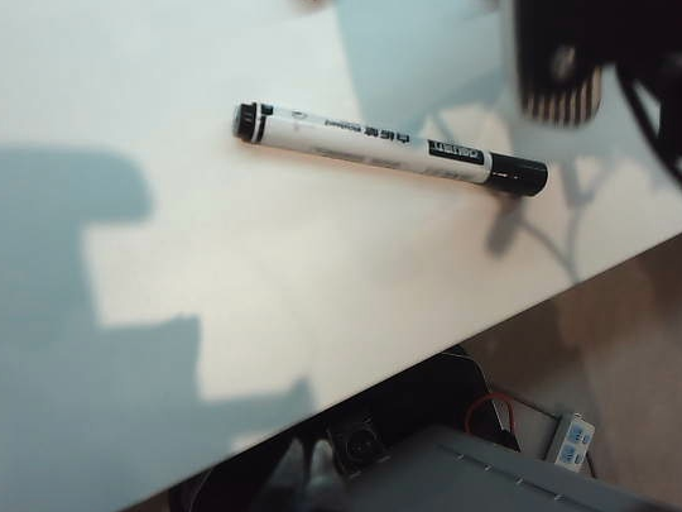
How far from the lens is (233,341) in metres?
0.234

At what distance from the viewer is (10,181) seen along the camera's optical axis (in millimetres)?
208

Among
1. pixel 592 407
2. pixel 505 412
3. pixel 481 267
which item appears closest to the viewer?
pixel 481 267

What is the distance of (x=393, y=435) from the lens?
97.0 centimetres

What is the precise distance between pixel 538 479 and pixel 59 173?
0.646 metres

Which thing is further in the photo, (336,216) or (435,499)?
(435,499)

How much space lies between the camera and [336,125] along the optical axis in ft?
0.766

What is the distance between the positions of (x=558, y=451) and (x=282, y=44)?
1.175 metres

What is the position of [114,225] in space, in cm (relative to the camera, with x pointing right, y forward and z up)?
(-8.5, 21.9, 1.1)

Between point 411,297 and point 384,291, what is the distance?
1.3 centimetres

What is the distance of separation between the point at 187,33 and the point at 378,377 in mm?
163

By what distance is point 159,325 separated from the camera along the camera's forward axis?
225 mm

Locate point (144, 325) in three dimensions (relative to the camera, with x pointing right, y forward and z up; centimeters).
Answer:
(-7.5, 22.3, -2.6)

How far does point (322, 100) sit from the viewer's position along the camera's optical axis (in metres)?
0.244

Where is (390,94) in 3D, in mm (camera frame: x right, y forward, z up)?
(22, 254, 72)

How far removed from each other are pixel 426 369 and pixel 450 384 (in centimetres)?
5.4

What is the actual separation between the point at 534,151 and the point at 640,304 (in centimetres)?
121.7

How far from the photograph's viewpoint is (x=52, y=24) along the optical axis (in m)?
0.211

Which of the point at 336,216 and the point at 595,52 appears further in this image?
the point at 336,216

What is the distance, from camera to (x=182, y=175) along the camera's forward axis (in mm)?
226

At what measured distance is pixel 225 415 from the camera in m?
0.233

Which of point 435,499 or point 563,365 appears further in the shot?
point 563,365

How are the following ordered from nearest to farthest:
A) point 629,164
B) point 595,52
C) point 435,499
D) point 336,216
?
1. point 595,52
2. point 336,216
3. point 629,164
4. point 435,499
